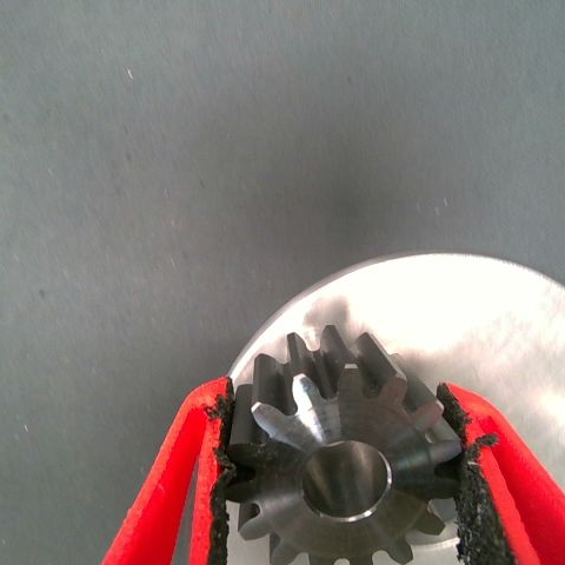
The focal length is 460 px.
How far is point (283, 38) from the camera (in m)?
0.11
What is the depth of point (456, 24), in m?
0.12
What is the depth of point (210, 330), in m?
0.13
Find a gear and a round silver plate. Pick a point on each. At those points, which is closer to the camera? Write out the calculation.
Gear: at (339, 440), depth ~ 7.8 cm
Round silver plate: at (484, 324), depth ~ 13.1 cm
Depths: 7.8 < 13.1
Closer: gear
